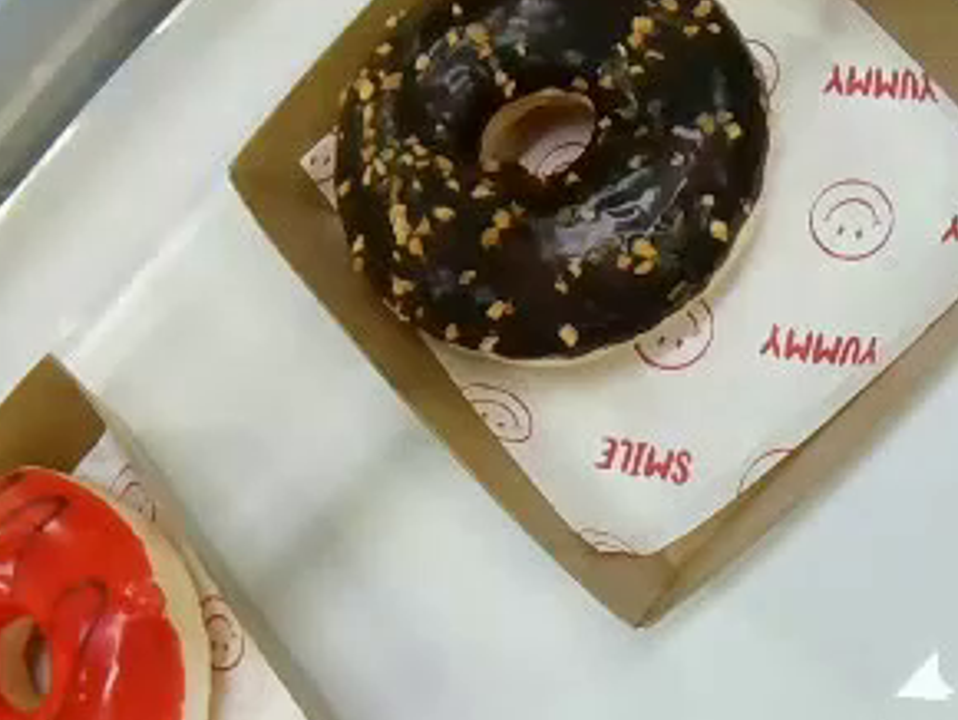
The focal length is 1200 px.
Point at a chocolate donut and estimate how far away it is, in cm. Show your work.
Position in the image: (510, 262)
Edge pixels: (338, 151), (764, 151)
Size in the image = 764 − 338 = 426 px
Physical size ≈ 8.8 cm
Distance from the camera = focal length × physical size ÷ size in the image = 1200 × 8.8 ÷ 426 = 24.8 cm
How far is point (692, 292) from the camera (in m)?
0.232
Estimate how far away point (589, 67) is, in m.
0.235
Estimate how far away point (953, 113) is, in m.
0.241
